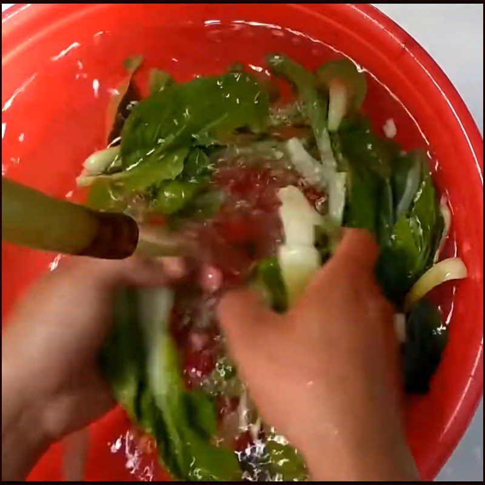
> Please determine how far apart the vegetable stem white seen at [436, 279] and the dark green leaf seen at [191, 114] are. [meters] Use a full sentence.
The distance of the vegetable stem white seen at [436, 279] from the dark green leaf seen at [191, 114] is about 0.186 m.
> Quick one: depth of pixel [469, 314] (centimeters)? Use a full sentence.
From where the picture was taken, pixel [469, 314] is about 55.4 cm away.
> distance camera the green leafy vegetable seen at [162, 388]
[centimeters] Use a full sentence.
The z-distance from the camera to the green leafy vegetable seen at [162, 388] is 59.6 cm.
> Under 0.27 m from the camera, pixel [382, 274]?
no
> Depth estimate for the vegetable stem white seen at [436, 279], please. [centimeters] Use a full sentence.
From the lens, the vegetable stem white seen at [436, 279] is about 57.3 cm away.
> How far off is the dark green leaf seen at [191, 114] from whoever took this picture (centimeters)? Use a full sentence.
In this image, the depth of the dark green leaf seen at [191, 114] is roughly 61.2 cm.
